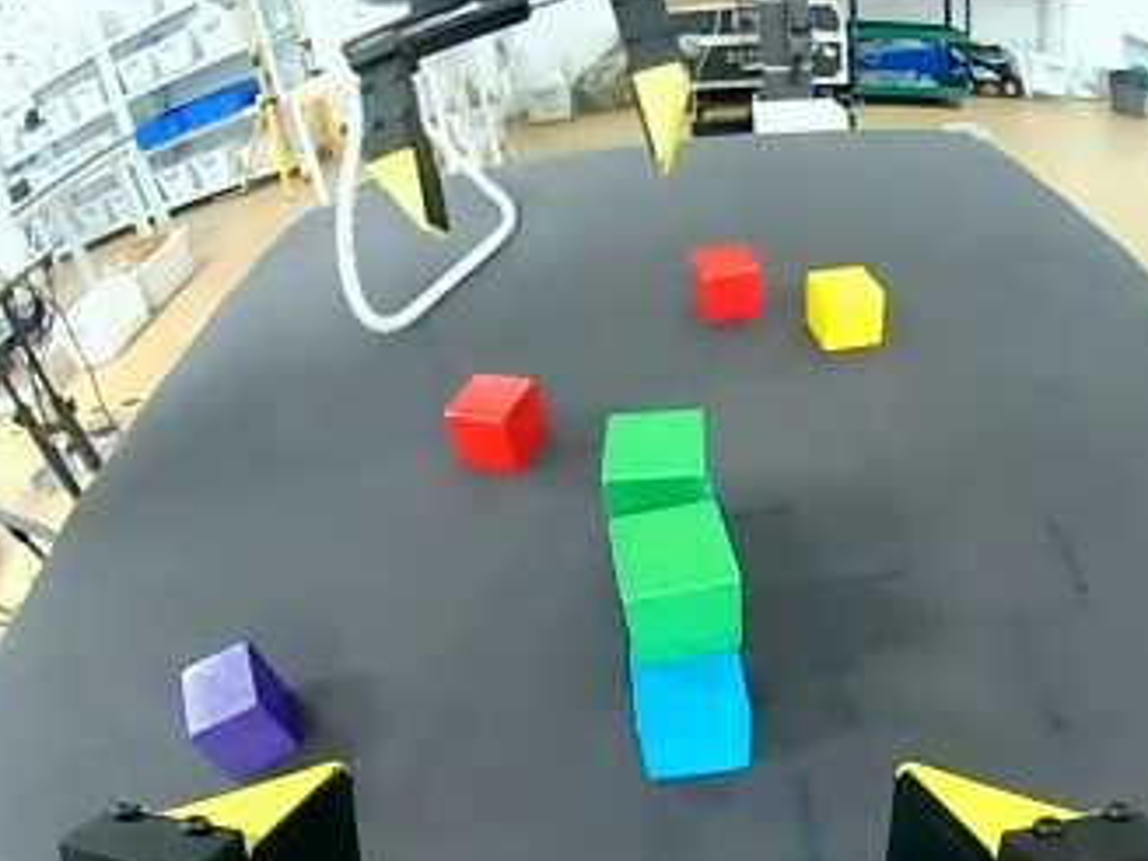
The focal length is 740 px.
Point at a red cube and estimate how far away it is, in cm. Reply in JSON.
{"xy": [498, 418], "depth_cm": 29.4}
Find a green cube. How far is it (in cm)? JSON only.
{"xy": [677, 568], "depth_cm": 18.5}
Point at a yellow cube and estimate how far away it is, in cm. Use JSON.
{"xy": [841, 295], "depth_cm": 33.4}
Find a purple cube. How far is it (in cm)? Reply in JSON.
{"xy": [243, 715], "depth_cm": 20.1}
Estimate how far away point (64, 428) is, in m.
1.147
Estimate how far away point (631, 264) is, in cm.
44.6
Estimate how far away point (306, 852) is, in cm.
8.2
